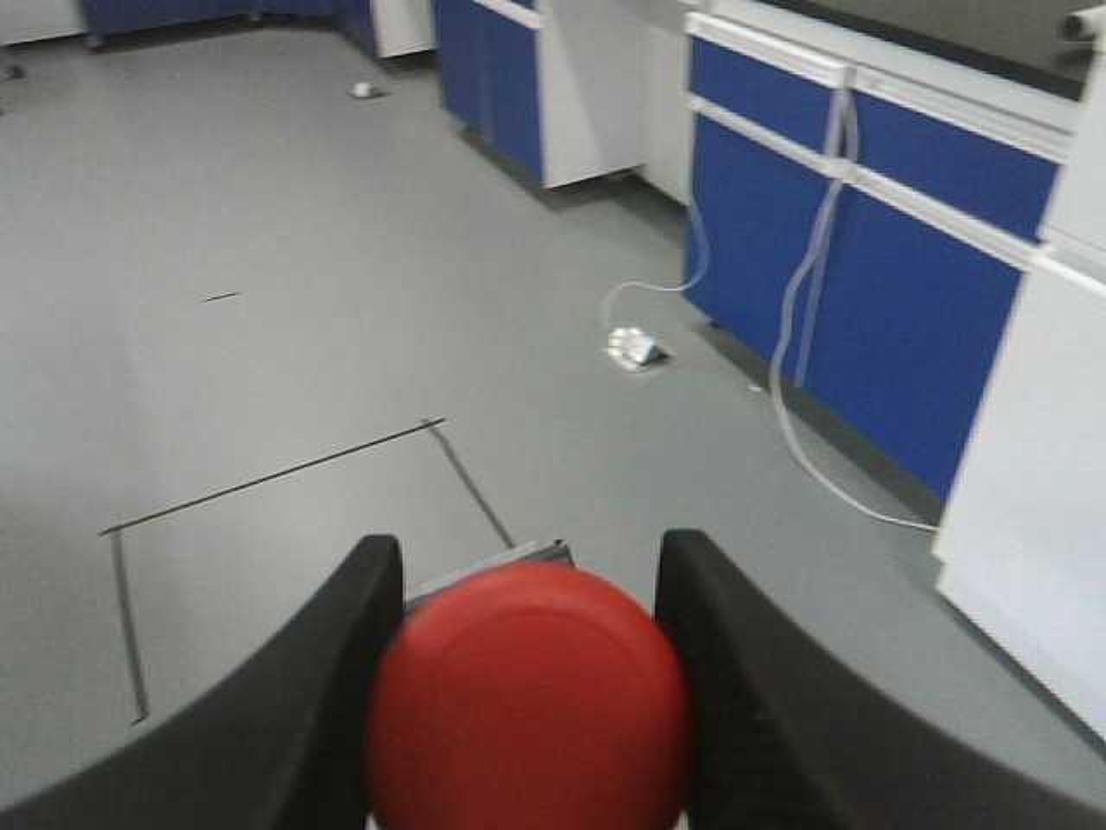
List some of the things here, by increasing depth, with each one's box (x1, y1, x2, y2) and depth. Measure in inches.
- blue and white cabinet: [688, 14, 1066, 496]; 47.0 in
- white power strip: [607, 327, 671, 372]; 73.8 in
- blue and white cabinet: [434, 0, 646, 187]; 89.2 in

